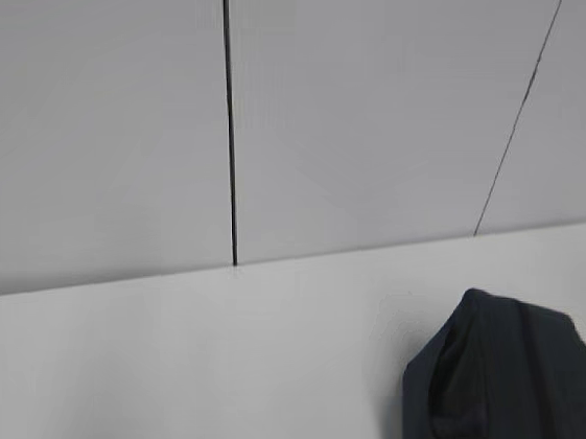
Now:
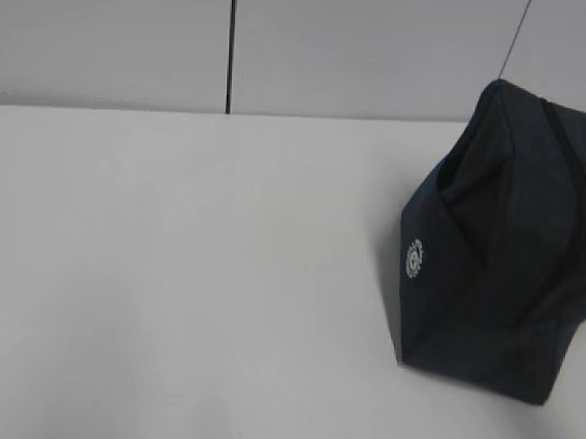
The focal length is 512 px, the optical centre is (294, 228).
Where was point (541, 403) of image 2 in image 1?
out of view
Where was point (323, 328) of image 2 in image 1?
out of view
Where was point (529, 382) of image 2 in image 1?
out of view
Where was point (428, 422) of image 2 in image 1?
out of view
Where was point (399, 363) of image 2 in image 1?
out of view
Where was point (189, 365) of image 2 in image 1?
out of view
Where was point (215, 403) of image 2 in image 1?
out of view
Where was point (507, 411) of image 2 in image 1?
out of view
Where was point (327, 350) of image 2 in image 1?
out of view
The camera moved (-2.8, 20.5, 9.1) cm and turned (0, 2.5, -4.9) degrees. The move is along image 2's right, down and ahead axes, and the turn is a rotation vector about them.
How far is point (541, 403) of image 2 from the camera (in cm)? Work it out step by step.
In image 1: out of view, so can't triangulate
Depth ≈ 41.7 cm
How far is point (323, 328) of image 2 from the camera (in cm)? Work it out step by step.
In image 1: out of view, so can't triangulate
Depth ≈ 44.8 cm
